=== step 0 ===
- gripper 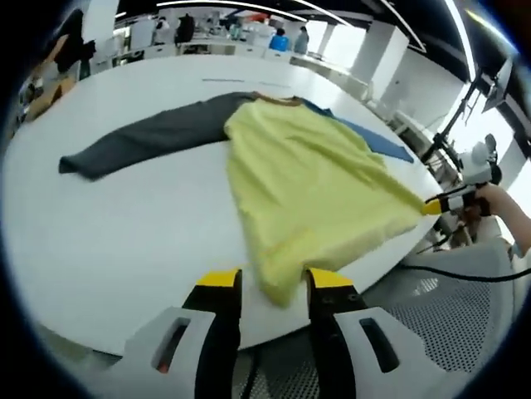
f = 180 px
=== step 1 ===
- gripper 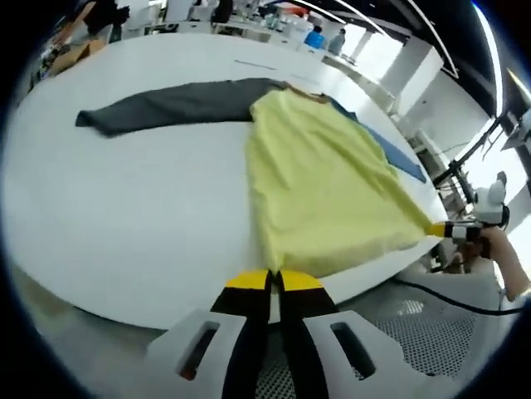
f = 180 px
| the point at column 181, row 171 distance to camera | 0.16 m |
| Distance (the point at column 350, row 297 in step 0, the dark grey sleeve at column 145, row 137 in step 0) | 0.29 m |
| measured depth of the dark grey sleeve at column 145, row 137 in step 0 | 0.19 m |
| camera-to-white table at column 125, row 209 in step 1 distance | 0.12 m |
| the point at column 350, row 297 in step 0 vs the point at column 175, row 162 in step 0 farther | the point at column 175, row 162 in step 0 |
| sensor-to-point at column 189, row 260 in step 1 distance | 0.12 m |
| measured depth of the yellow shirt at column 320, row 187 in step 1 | 0.20 m |
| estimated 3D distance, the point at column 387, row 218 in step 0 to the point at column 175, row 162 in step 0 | 0.30 m |
